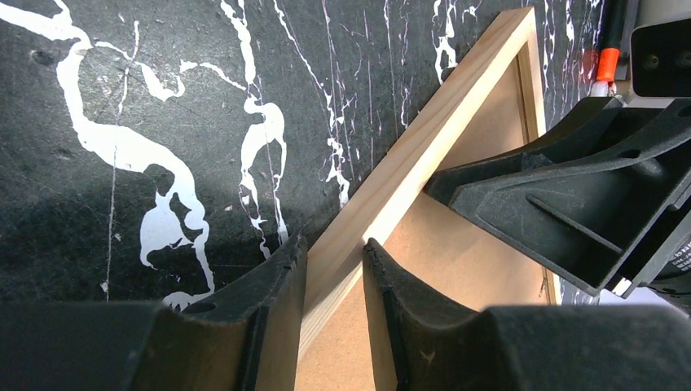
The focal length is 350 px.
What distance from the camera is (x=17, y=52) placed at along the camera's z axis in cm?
8.1

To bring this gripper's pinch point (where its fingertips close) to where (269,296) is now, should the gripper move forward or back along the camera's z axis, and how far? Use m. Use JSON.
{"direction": "back", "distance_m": 0.068}

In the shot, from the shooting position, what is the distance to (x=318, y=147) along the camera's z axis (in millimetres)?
148

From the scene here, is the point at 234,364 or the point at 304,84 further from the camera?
the point at 304,84

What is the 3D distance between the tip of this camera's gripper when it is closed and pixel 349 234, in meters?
0.008

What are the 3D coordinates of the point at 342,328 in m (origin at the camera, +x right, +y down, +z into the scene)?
(0.002, 0.061, 0.167)

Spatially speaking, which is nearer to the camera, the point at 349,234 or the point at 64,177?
the point at 64,177

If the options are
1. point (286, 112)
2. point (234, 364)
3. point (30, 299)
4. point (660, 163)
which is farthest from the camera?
point (660, 163)

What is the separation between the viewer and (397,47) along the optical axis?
0.17m

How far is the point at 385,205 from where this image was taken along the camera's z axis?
15.5 cm

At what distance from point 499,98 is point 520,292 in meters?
0.21

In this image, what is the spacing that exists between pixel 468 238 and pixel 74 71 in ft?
0.75

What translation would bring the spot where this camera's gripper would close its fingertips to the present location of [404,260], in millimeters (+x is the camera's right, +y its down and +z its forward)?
(38, 16, 44)

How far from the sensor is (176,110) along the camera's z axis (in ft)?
0.35

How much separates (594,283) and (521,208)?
49mm

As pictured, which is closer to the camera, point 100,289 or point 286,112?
point 100,289

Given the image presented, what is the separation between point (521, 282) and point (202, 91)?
0.35m

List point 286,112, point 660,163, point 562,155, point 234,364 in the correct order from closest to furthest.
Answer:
point 234,364 < point 286,112 < point 660,163 < point 562,155

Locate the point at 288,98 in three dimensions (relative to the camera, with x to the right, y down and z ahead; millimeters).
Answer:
(-19, -38, 133)

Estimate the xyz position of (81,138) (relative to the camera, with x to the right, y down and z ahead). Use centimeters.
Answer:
(-6.8, -1.6, 9.2)

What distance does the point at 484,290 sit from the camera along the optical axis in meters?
0.28

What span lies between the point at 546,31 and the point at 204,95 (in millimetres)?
300

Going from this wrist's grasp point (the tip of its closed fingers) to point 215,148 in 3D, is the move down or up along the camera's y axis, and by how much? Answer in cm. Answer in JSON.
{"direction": "up", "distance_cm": 3.5}

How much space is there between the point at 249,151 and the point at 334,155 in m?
0.04

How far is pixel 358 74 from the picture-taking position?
155 mm

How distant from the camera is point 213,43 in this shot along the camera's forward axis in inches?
4.35

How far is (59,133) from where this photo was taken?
8.9 centimetres
